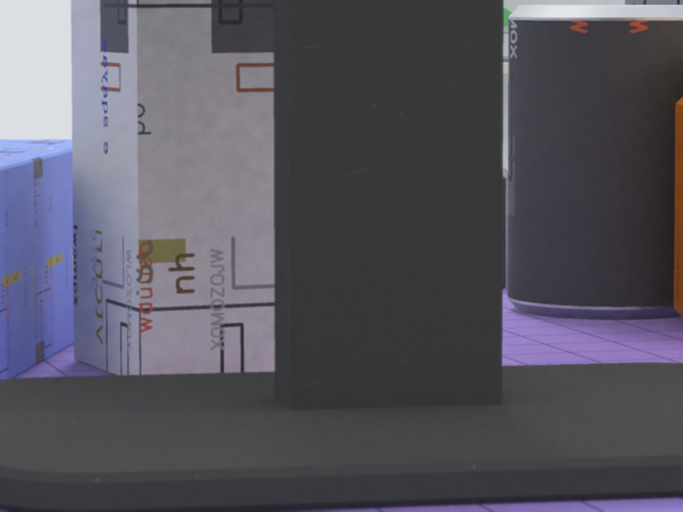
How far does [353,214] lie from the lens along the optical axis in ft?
2.489

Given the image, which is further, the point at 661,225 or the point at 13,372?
the point at 661,225

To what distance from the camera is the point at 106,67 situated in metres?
0.901

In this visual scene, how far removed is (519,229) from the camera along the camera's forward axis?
1.071 m

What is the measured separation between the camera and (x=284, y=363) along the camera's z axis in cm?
76.8

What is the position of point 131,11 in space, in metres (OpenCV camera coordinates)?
(-0.061, -0.071, 0.877)

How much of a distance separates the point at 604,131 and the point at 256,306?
0.200 meters

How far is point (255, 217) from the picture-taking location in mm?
893

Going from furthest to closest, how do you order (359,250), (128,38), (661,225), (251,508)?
(661,225), (128,38), (359,250), (251,508)

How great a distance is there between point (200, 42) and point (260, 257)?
67 mm

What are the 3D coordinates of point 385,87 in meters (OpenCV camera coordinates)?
(0.011, -0.042, 0.757)

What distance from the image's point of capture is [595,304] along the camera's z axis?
3.452 ft

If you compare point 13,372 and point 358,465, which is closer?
point 358,465

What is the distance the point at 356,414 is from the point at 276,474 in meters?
0.086

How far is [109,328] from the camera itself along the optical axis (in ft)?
2.977

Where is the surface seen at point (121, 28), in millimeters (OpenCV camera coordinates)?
(-65, -67, 887)

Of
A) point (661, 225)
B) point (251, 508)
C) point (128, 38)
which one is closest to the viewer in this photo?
point (251, 508)

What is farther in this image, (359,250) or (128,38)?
(128,38)

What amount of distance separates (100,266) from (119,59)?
0.217 ft

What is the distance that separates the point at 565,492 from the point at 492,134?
119 mm

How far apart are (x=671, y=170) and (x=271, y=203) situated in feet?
0.687

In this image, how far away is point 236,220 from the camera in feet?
2.921

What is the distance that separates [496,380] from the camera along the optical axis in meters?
0.769
